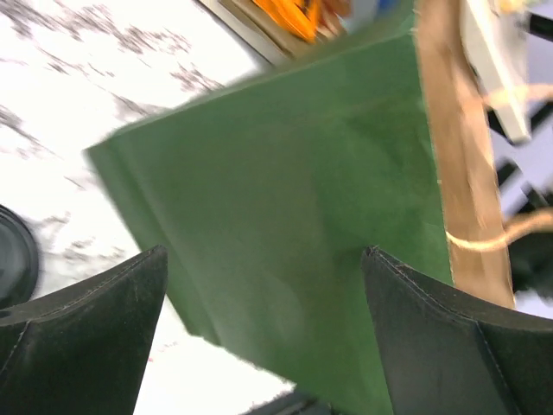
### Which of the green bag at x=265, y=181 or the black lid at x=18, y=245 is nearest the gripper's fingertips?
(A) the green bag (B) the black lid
(A)

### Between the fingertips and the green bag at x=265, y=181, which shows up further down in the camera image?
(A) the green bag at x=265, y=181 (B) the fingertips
(B)

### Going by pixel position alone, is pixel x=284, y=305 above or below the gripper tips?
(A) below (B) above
(A)

